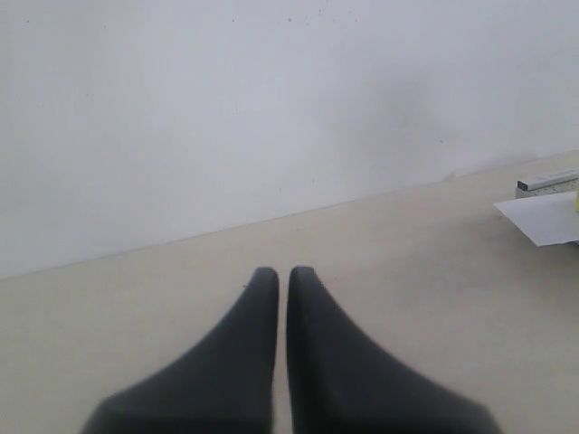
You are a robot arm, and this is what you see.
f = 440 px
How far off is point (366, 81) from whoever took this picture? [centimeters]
approx. 63.0 centimeters
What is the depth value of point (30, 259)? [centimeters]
approx. 64.3 centimeters
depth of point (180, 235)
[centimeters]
approx. 67.2 centimeters
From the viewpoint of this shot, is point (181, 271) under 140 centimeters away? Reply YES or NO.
YES
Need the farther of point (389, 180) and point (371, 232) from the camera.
point (389, 180)
